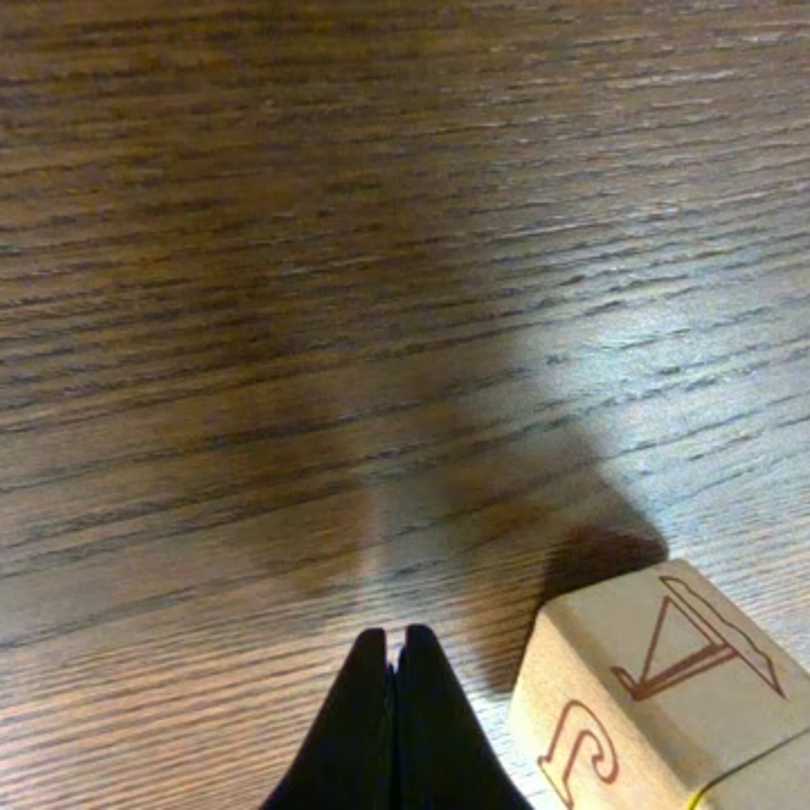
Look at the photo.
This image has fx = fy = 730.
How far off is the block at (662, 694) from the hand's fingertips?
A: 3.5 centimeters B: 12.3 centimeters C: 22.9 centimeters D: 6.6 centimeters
A
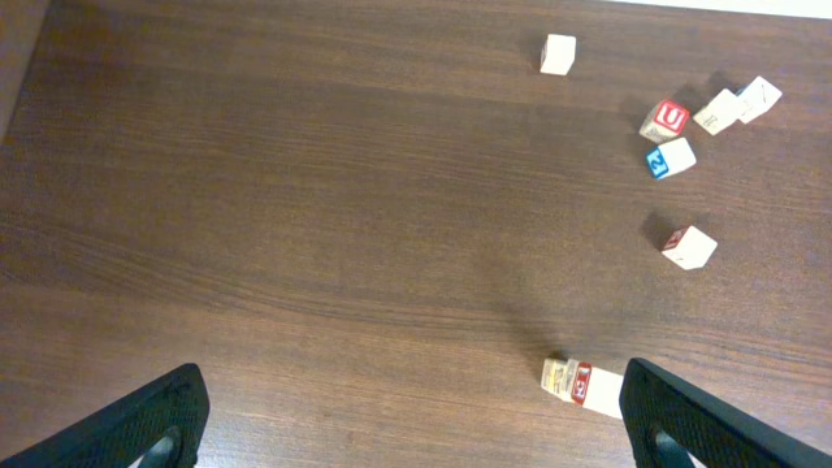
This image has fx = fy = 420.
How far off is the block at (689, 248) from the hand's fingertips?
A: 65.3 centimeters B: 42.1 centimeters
B
